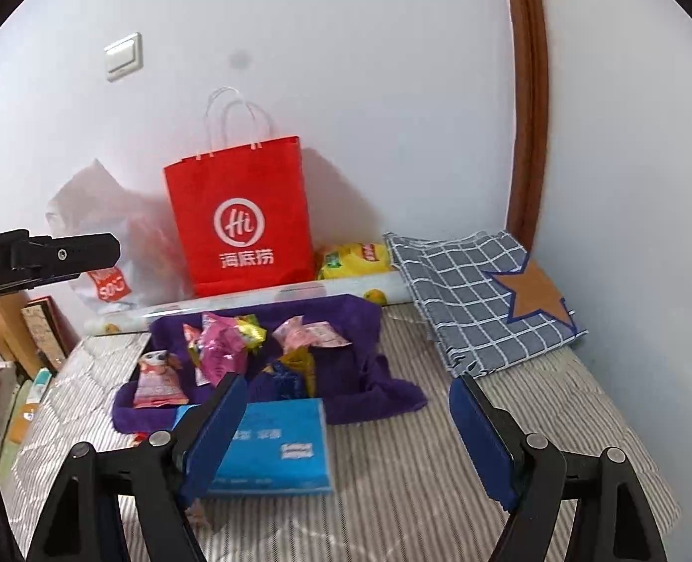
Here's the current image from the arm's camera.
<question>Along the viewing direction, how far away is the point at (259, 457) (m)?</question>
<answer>I'd say 0.220 metres.</answer>
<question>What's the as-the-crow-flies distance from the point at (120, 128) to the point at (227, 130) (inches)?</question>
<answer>Somewhere around 9.4 inches.</answer>
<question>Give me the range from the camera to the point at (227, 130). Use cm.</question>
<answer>Roughly 48.0 centimetres from the viewpoint.</answer>
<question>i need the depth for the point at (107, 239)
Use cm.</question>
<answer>12.4 centimetres or so.</answer>
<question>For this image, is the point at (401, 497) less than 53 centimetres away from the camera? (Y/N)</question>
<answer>Y</answer>
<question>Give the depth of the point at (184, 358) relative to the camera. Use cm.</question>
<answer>It's roughly 40.6 centimetres from the lens.</answer>
